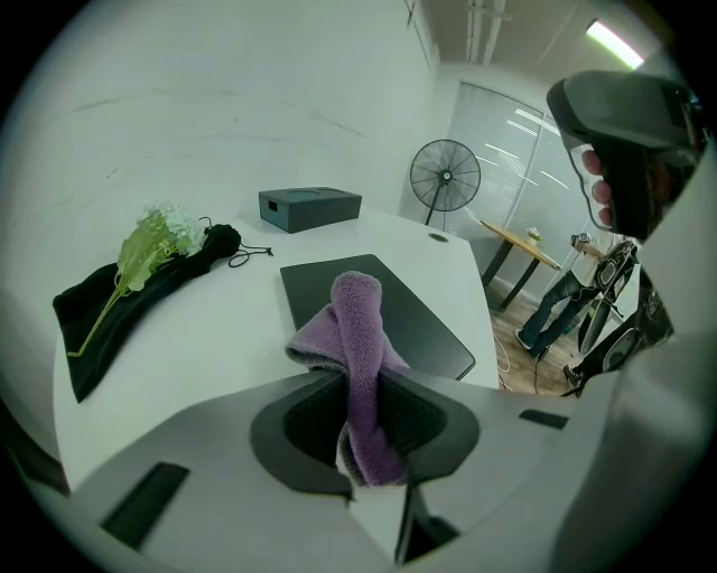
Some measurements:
[request] Can the camera see the cloth right now?
[reply] yep
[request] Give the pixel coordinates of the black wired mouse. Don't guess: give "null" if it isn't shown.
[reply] null
[request] Where in the image can you see the dark teal box? Don't guess: give "null" if it isn't shown.
[reply] (309, 206)
[request] What's the spatial distance between the surface at (207, 344) and the surface at (267, 346) in cm? Reply in plain English.
[reply] 6.3 centimeters or so.
